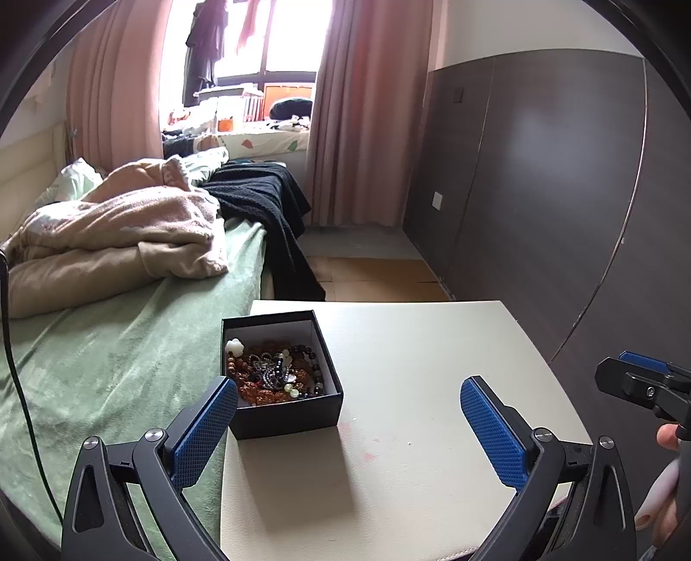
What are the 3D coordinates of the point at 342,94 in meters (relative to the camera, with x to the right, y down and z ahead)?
(-0.027, -1.147, 1.157)

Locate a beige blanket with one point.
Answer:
[112, 242]

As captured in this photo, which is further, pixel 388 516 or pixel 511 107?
pixel 511 107

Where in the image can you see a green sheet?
(108,367)

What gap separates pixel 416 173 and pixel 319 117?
2.293 ft

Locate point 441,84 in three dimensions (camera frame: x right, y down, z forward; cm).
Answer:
(53.4, -122.4, 106.6)

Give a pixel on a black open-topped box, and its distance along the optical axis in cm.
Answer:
[283, 412], 20.1 cm

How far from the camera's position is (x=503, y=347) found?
35.0cm

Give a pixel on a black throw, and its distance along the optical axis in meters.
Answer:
(268, 203), 0.705 meters

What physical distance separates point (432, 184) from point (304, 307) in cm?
128.9

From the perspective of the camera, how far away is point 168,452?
55 millimetres

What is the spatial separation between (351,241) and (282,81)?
1765 millimetres

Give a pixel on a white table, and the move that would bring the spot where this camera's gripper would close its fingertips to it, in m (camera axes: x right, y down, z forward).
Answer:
(410, 432), offset (0.065, 0.101, 0.112)

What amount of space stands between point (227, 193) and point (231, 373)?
0.59 m

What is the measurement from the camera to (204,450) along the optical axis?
0.233 feet

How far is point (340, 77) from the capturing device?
3.556 ft

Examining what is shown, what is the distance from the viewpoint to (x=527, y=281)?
728 millimetres

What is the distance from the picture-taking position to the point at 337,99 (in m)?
1.17

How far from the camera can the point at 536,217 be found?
663 millimetres

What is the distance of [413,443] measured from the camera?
232 mm

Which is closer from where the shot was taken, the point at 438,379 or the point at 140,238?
the point at 438,379

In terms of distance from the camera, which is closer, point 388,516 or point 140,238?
point 388,516
